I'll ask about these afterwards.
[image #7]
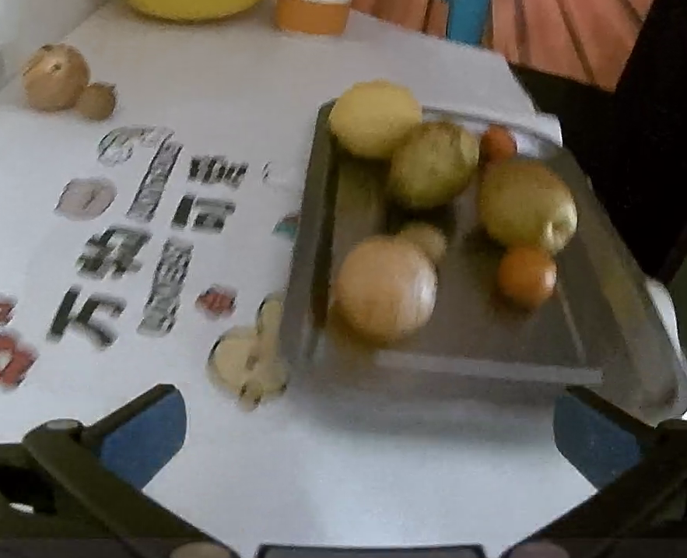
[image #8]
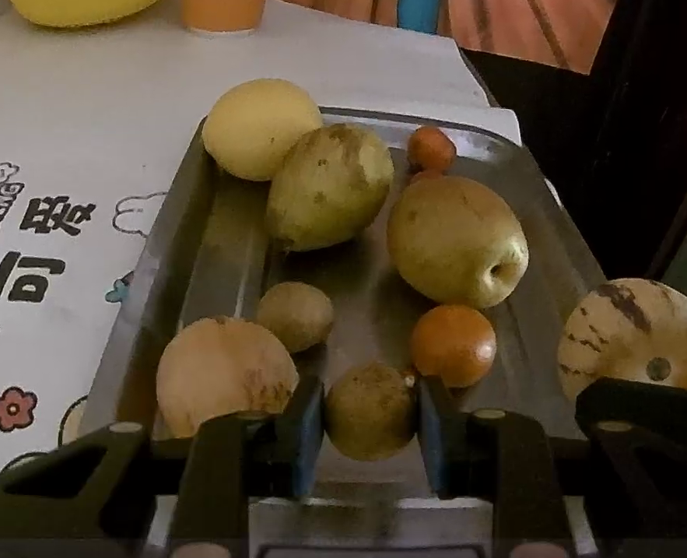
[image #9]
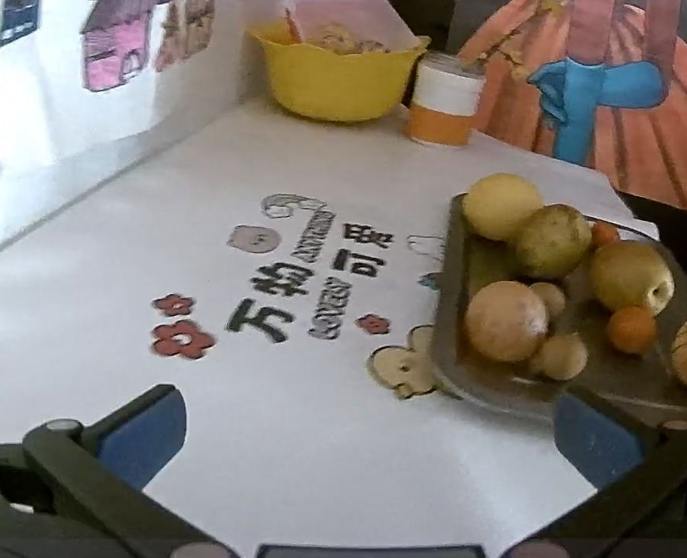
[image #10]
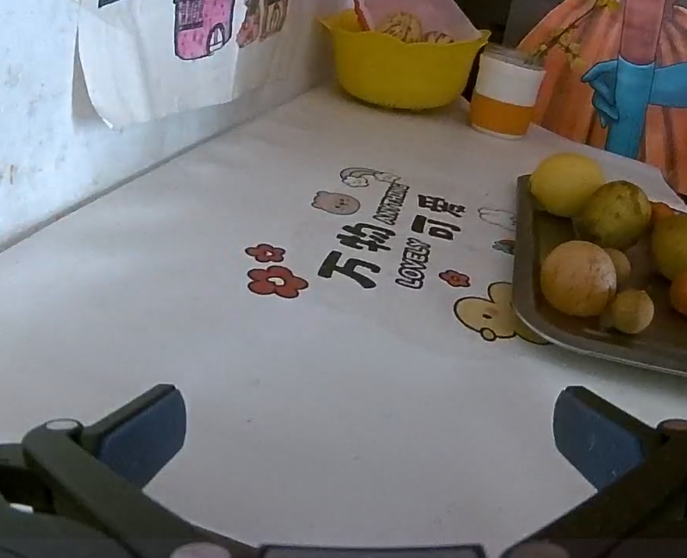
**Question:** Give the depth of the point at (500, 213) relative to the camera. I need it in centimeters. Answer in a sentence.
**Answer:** The camera sees the point at (500, 213) at a depth of 44.3 centimetres.

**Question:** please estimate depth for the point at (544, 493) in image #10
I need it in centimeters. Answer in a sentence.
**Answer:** The picture puts the point at (544, 493) in image #10 at a depth of 19.4 centimetres.

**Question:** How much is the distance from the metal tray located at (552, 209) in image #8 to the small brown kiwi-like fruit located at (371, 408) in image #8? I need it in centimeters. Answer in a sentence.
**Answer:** The distance separating the metal tray located at (552, 209) in image #8 and the small brown kiwi-like fruit located at (371, 408) in image #8 is roughly 21.1 centimetres.

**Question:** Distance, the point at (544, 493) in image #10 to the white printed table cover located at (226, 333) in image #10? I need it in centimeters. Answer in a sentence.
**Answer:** The distance of the point at (544, 493) in image #10 from the white printed table cover located at (226, 333) in image #10 is about 14.6 centimetres.

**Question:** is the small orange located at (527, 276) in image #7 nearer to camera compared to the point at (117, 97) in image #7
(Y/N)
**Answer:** Y.

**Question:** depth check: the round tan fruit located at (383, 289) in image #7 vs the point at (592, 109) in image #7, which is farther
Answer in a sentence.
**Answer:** Of the round tan fruit located at (383, 289) in image #7 and the point at (592, 109) in image #7, the one sitting further away is the point at (592, 109) in image #7.

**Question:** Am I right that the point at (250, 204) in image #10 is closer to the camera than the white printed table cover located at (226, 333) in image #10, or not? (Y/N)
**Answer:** N.

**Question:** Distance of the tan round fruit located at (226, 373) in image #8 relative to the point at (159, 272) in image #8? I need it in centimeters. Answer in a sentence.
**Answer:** The tan round fruit located at (226, 373) in image #8 lies at a distance from the point at (159, 272) in image #8 of about 8.0 centimetres.

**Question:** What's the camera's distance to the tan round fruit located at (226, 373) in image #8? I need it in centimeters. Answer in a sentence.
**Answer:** The tan round fruit located at (226, 373) in image #8 lies at roughly 16.7 centimetres from the camera.

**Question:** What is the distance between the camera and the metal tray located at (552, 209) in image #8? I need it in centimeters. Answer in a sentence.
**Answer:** The depth of the metal tray located at (552, 209) in image #8 is 30.3 centimetres.

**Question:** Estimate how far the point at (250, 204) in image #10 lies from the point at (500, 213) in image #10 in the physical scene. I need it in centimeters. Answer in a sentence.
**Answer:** The segment joining the point at (500, 213) in image #10 and the point at (250, 204) in image #10 has a length of 19.8 centimetres.

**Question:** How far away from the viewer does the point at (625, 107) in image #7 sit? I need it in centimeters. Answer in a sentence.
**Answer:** Seen from the camera, the point at (625, 107) in image #7 lies at a depth of 99.9 centimetres.

